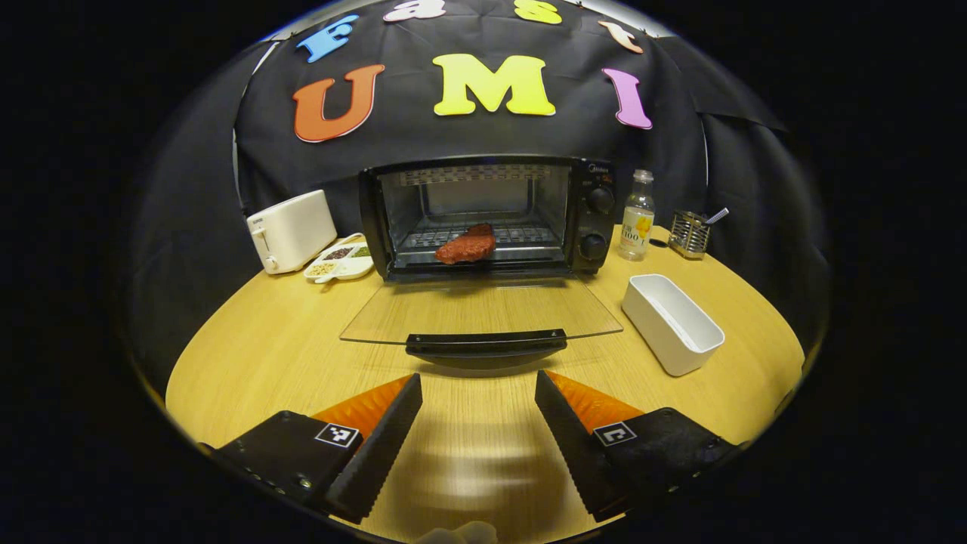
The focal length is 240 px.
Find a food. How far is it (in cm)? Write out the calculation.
Position in the image: (466, 246)
Opposite edges: (435, 252), (495, 238)
Size in pixels = √((495 - 435)² + (252 - 238)²) = 62 px
True size ≈ 7.9 cm
Distance = focal length · true size / size in pixels = 240 · 7.9 / 62 = 30.6 cm
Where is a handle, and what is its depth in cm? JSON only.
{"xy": [485, 345], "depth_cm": 18.2}
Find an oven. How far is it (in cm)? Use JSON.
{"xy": [483, 214], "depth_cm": 46.8}
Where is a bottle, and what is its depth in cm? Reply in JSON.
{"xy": [637, 214], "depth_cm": 32.7}
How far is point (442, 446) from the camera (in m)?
0.135
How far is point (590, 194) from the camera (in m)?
0.251
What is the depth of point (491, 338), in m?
0.185
